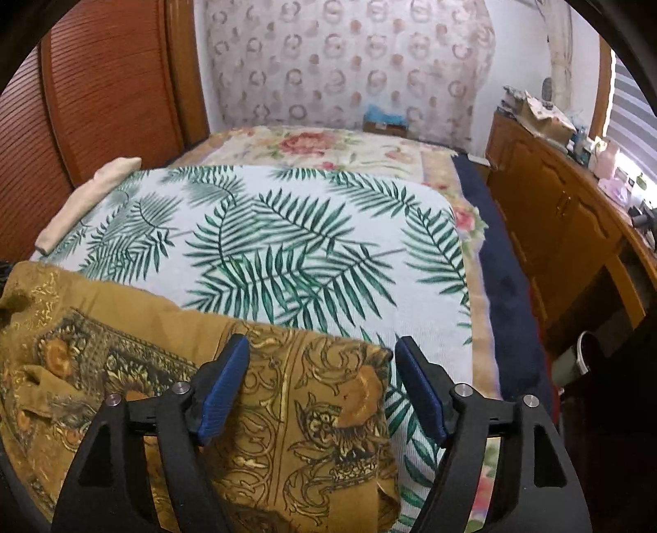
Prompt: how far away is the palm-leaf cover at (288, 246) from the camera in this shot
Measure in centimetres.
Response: The palm-leaf cover at (288, 246) sits about 21.6 cm away.

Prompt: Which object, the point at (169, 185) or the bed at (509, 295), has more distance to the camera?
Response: Looks like the bed at (509, 295).

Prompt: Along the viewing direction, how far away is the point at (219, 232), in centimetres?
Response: The depth is 23.4 cm.

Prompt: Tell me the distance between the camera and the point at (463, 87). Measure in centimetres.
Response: 127.8 cm, roughly.

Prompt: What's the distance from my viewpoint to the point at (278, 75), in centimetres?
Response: That's 156.3 cm.

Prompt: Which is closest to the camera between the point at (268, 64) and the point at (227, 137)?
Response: The closer one is the point at (227, 137).

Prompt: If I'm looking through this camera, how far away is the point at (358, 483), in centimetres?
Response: About 8.2 cm from the camera.

